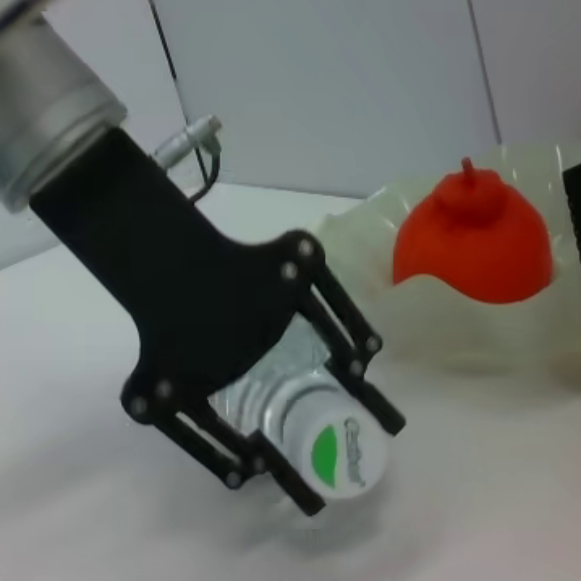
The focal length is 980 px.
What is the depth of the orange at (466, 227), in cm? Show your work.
Actual span: about 7.6 cm
Opposite edges: (408, 216), (550, 245)
Apparent span = sqrt((550 - 408)^2 + (245 - 216)^2) = 145 px
Depth = focal length * actual span / apparent span = 980 * 7.6 / 145 = 51.4 cm
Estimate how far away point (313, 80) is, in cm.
78.3
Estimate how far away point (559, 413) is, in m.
0.419
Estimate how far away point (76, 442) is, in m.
0.514
